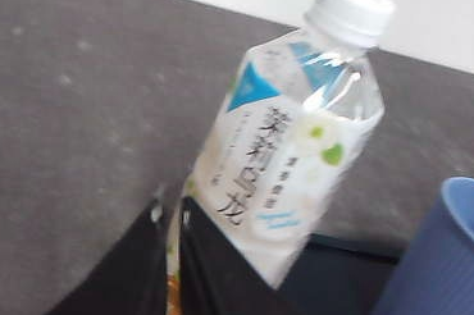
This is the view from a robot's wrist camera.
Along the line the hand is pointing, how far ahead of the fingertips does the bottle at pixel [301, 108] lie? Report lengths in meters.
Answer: 0.106
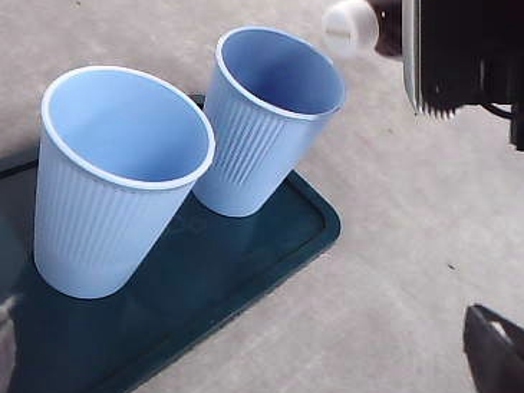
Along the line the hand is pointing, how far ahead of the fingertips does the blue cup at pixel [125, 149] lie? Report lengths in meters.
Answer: 0.249
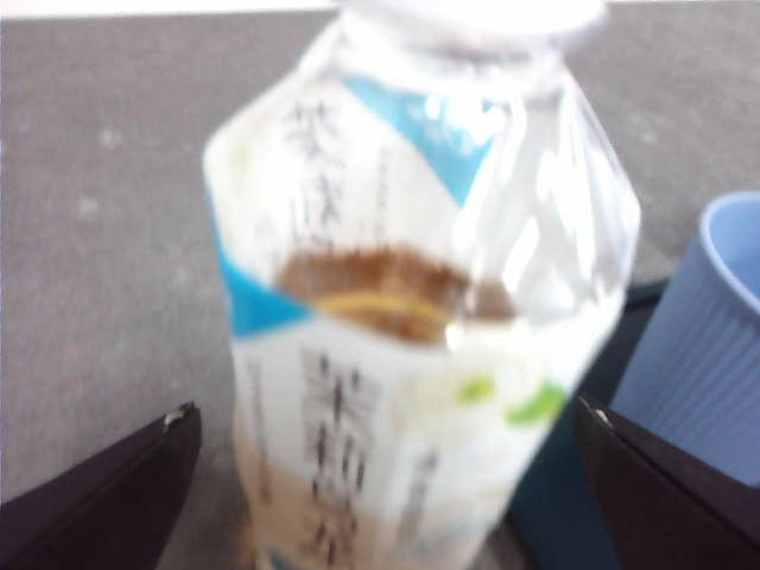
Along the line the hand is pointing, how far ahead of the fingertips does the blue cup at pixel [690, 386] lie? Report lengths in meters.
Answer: 0.064
